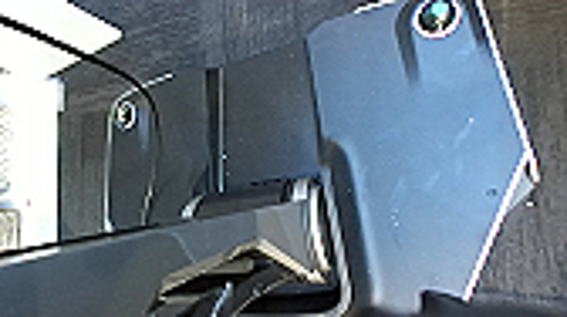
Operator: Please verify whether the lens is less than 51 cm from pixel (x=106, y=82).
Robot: no
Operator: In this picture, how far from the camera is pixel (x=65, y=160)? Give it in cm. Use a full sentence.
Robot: From the viewpoint of this photo, pixel (x=65, y=160) is 98.6 cm away.
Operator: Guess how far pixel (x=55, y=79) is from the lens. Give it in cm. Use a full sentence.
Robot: The camera is separated from pixel (x=55, y=79) by 102.1 cm.
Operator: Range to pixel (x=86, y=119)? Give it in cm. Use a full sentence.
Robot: Looking through the camera, pixel (x=86, y=119) is about 97.1 cm away.
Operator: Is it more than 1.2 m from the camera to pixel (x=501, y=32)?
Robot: no
